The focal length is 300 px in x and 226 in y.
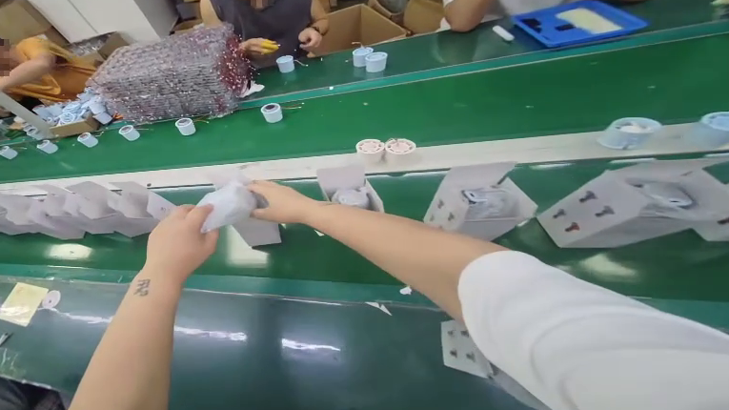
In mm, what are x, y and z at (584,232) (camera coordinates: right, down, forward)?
(299, 45, 669)

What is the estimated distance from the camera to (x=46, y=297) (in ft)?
1.782

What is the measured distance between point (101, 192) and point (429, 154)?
72.2 cm

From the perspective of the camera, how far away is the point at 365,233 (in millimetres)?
382

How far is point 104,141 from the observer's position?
0.859m

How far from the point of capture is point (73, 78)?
1.088m

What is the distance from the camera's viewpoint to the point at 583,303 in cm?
26.8

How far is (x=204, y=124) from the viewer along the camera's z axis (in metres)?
0.856

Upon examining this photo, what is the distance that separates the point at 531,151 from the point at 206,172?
2.182 feet

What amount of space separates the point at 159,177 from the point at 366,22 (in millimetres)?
2133

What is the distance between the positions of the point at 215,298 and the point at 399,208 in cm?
56.8

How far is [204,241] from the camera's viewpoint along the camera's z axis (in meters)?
0.344

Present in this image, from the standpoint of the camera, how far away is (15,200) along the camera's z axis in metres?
0.470

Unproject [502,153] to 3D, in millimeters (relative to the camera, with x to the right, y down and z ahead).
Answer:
(258, -150, 805)

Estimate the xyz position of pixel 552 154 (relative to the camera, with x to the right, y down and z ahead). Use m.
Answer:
(0.342, -0.144, 0.828)

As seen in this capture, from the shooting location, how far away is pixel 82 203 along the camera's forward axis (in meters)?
0.479
